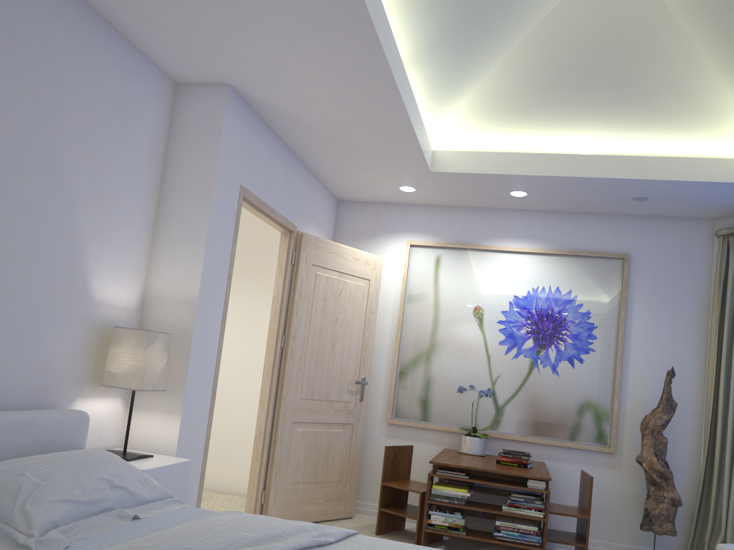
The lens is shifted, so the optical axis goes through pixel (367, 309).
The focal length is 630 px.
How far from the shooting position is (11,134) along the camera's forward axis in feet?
7.64

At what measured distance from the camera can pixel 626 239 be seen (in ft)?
15.6

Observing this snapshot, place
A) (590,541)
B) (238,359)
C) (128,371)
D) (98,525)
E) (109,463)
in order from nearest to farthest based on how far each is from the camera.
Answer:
(98,525), (109,463), (128,371), (590,541), (238,359)

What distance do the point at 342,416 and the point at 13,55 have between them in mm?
3151

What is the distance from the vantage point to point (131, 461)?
2787 millimetres

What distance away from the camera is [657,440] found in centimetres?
434

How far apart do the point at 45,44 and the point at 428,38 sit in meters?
1.80

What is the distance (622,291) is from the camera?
4688 mm

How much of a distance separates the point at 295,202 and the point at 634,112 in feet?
7.32

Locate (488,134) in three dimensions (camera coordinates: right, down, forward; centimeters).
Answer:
(82, -117, 426)

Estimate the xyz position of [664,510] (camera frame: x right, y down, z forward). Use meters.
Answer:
(1.96, 1.33, 4.19)

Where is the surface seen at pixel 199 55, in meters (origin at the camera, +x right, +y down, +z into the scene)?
(-0.79, -1.20, 3.01)

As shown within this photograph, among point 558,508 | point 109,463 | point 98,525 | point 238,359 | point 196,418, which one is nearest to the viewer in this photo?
point 98,525

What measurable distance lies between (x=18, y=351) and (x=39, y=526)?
864 mm

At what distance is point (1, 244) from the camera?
233 cm

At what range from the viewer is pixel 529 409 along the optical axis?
15.6 feet

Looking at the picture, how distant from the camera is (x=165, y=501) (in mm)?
2477

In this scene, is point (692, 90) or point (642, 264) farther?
point (642, 264)

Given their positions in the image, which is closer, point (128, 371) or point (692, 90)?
point (128, 371)

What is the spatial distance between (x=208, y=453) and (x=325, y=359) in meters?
1.50

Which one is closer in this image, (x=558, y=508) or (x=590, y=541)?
(x=558, y=508)

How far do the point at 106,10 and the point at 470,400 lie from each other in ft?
11.4

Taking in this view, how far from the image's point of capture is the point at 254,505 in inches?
165
